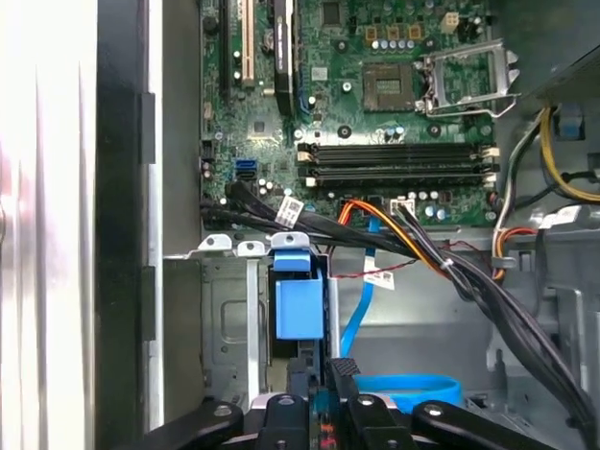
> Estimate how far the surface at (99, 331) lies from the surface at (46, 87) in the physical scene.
299 mm.
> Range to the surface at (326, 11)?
337 mm.
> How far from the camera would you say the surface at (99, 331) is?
159 mm.
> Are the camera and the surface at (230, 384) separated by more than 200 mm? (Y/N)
Y.
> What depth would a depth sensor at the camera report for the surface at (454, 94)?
329 mm.
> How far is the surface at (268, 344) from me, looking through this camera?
182 mm.
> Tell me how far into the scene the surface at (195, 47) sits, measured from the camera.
317 mm.
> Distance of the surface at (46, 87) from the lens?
350 mm.
